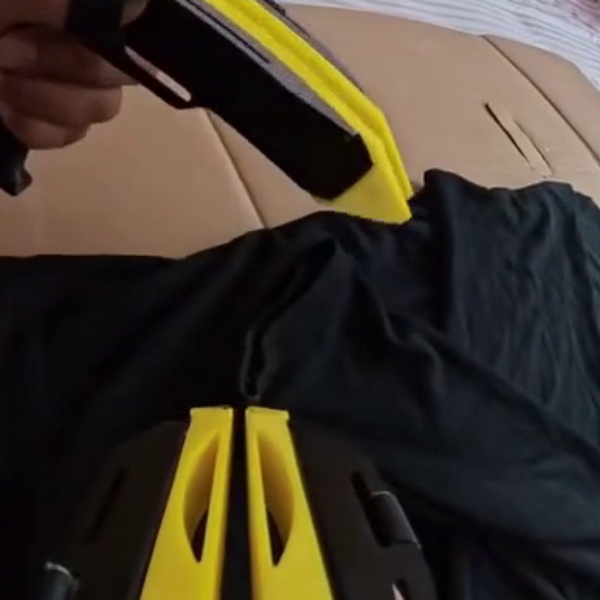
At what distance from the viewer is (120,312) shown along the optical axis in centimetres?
28.6

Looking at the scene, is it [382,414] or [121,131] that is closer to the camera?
[382,414]

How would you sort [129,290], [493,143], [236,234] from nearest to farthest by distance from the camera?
1. [129,290]
2. [236,234]
3. [493,143]

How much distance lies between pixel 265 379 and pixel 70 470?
138mm

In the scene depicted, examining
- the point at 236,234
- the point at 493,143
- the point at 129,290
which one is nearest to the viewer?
the point at 129,290

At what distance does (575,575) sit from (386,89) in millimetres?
599

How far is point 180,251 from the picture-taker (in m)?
0.343

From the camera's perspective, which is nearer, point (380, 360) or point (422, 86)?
point (380, 360)

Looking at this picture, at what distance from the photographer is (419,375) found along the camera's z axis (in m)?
0.322

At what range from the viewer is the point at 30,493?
213 millimetres

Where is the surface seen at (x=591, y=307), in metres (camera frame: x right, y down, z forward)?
(0.340, -0.010, 0.461)

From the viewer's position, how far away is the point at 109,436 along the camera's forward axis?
0.791 feet

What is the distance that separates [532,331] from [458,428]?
0.163 metres

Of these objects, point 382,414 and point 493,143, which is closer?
point 382,414

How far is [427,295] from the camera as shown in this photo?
0.382 meters

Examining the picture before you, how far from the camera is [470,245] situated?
1.399 feet

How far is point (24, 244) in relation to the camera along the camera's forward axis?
0.312 metres

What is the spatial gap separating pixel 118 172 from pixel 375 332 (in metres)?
0.262

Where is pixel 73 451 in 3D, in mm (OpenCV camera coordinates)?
(-139, 88, 231)

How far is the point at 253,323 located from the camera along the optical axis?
0.301 metres

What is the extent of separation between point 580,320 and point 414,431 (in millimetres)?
285

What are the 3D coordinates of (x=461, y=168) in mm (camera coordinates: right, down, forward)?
(199, -169, 531)

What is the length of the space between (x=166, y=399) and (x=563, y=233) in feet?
1.659
